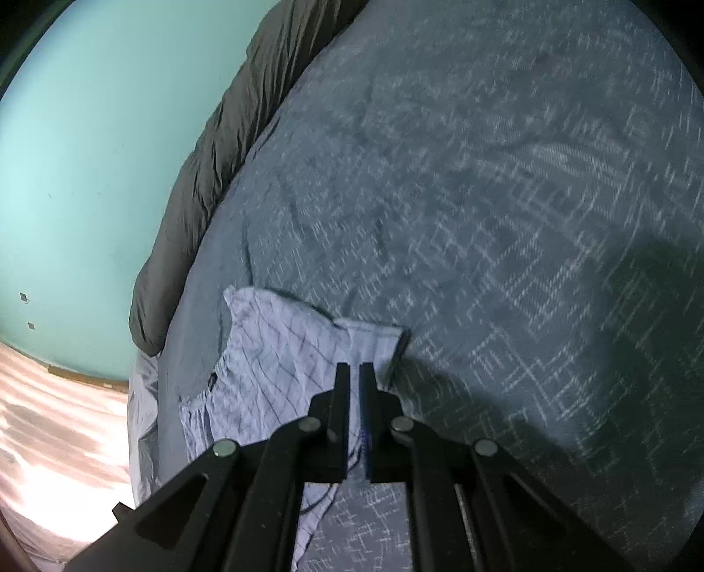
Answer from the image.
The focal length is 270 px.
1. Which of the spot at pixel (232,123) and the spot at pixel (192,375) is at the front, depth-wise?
the spot at pixel (192,375)
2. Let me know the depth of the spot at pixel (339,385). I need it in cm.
approximately 11 centimetres
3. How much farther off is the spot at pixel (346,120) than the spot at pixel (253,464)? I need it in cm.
approximately 18 centimetres
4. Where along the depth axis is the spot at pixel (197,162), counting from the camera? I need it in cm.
approximately 67 centimetres
